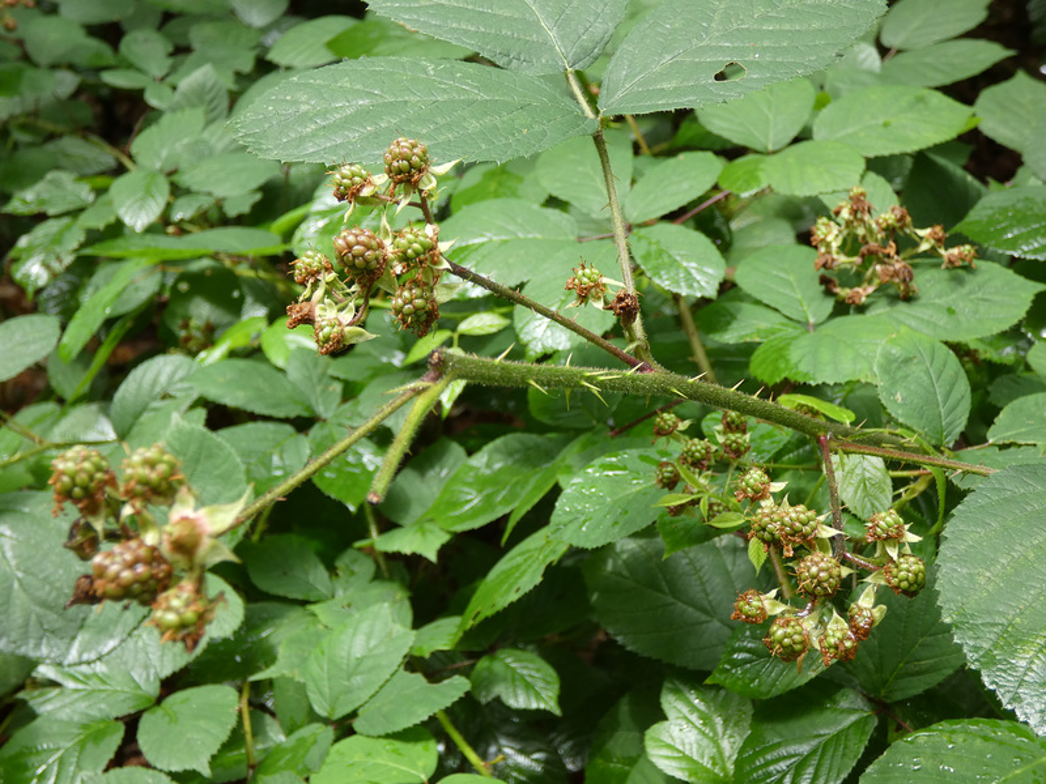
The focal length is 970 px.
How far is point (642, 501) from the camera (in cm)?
27.5
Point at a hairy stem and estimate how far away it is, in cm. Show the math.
Pixel: (541, 311)
Opposite edges: (445, 259), (641, 363)
Apparent span = sqrt((641 - 445)**2 + (363 - 259)**2) = 222 px
Real span ~ 4.9 cm
Distance = focal length * real span / apparent span = 970 * 4.9 / 222 = 21.4 cm
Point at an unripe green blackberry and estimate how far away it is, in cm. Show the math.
Pixel: (130, 572)
Opposite edges: (90, 574), (170, 570)
Apparent span = sqrt((170 - 90)**2 + (574 - 570)**2) = 80 px
Real span ~ 1.4 cm
Distance = focal length * real span / apparent span = 970 * 1.4 / 80 = 17.0 cm
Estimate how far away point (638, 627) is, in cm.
30.9
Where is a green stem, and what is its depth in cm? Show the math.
Pixel: (684, 392)
Opposite edges: (433, 353), (990, 471)
Apparent span = sqrt((990 - 433)**2 + (471 - 353)**2) = 569 px
Real span ~ 13.2 cm
Distance = focal length * real span / apparent span = 970 * 13.2 / 569 = 22.5 cm
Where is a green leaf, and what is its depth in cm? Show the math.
Pixel: (408, 113)
Opposite edges: (233, 120), (594, 120)
Apparent span = 594 - 233 = 361 px
Real span ~ 8.5 cm
Distance = focal length * real span / apparent span = 970 * 8.5 / 361 = 22.8 cm
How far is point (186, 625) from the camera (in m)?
0.165
